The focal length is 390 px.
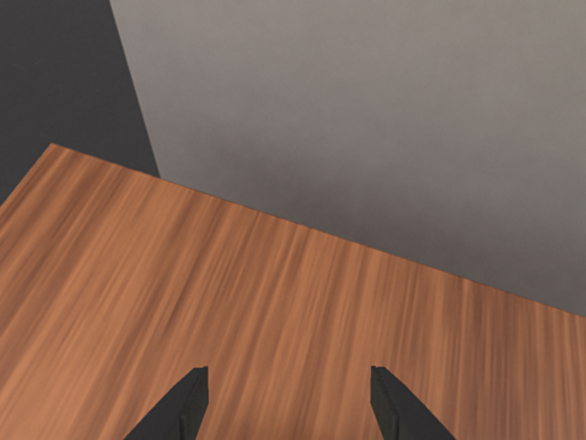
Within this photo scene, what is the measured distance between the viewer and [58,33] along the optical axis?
120.4 cm

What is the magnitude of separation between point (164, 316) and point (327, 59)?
0.219m

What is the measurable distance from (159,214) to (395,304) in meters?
0.169

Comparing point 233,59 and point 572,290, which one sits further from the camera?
point 572,290

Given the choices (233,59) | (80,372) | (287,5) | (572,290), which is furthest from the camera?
(572,290)

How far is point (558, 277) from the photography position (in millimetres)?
458

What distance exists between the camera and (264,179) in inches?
18.17

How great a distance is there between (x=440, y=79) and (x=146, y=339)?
26.6 centimetres

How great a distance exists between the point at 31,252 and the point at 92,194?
0.051 m

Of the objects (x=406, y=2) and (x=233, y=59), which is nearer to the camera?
(x=406, y=2)

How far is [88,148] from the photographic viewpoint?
102.4 cm

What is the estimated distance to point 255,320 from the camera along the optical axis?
24.1 centimetres

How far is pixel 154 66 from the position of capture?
0.358 m

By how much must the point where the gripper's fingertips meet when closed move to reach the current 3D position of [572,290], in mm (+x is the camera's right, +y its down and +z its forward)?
(341, 29, 341)

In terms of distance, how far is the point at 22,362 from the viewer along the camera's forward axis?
213 mm

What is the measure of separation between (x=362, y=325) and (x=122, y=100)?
109.6cm

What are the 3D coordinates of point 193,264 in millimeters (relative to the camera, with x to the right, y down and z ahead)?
(-64, 29, 252)

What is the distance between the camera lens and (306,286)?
256 millimetres

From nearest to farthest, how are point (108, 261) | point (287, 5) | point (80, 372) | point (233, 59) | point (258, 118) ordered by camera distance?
point (80, 372) → point (108, 261) → point (287, 5) → point (233, 59) → point (258, 118)

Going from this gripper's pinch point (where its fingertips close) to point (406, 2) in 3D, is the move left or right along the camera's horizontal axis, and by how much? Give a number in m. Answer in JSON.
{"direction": "right", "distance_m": 0.074}

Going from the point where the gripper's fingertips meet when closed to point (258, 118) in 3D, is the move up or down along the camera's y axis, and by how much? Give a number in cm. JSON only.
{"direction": "up", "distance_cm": 15.3}

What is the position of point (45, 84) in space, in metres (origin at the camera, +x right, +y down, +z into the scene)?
(-0.702, -0.383, 1.104)

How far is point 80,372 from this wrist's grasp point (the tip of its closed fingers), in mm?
145

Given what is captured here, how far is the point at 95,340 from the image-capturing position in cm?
22.3

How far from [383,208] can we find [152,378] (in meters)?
0.306

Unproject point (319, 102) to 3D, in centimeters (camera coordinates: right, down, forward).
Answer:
(2.3, -10.2, 33.8)

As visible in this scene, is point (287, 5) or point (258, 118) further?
point (258, 118)
